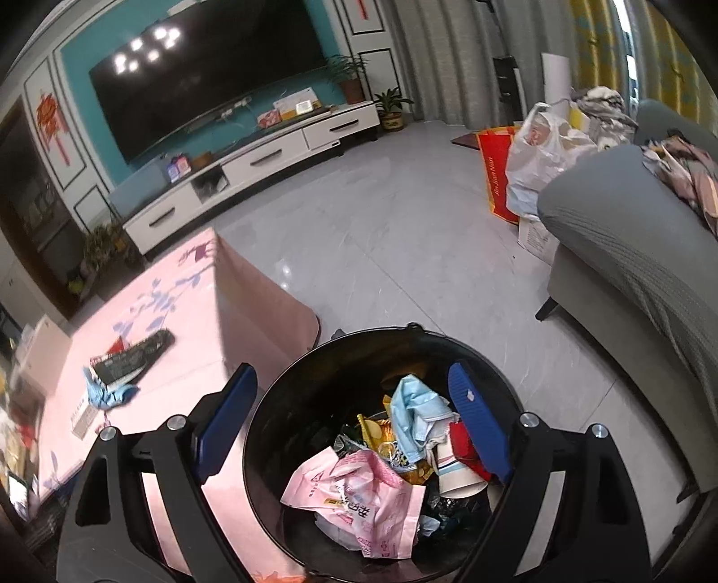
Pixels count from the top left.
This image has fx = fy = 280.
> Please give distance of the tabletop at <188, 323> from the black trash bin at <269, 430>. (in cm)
About 21.2 cm.
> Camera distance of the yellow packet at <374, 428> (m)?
Approximately 0.282 m.
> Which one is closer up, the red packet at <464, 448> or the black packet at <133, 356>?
The red packet, by the look of it.
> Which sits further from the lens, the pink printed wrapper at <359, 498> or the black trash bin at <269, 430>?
The black trash bin sits farther back.
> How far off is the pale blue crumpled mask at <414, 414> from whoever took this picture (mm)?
It's 248 mm away.
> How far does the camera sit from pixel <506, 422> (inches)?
Roughly 2.8 in.
